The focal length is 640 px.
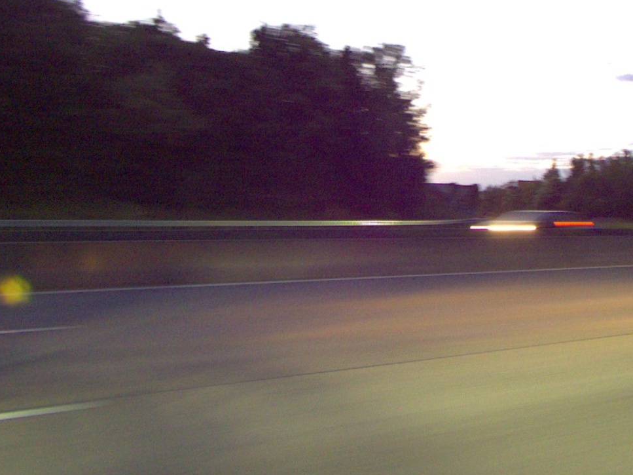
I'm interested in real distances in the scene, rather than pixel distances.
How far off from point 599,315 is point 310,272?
668 cm

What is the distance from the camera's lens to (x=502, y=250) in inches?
641

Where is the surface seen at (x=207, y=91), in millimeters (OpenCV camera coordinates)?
(-6697, -8842, 41681)

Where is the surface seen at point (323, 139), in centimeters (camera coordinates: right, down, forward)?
(60, -670, 4614)

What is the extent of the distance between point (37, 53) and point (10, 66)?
1.46 m

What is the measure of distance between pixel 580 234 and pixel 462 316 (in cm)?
1048

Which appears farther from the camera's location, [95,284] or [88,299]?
[95,284]

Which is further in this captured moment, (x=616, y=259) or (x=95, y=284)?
(x=616, y=259)

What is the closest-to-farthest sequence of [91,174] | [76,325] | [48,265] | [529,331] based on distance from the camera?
1. [529,331]
2. [76,325]
3. [48,265]
4. [91,174]

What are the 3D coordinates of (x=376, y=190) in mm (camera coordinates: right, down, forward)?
(4710, -3535, 50058)

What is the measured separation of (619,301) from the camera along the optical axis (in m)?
10.3

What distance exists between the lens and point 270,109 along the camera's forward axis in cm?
4619

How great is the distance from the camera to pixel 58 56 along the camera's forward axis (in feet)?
118

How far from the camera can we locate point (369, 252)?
14781mm

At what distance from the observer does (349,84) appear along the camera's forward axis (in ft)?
158

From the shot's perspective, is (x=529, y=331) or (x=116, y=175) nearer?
(x=529, y=331)

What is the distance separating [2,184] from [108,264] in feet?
87.5

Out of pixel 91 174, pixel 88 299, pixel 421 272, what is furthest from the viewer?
pixel 91 174

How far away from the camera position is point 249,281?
1327 cm

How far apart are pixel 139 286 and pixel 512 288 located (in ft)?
22.8

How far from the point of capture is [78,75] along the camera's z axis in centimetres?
4260

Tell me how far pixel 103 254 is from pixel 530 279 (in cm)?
865

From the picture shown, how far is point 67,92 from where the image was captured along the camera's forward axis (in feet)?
118
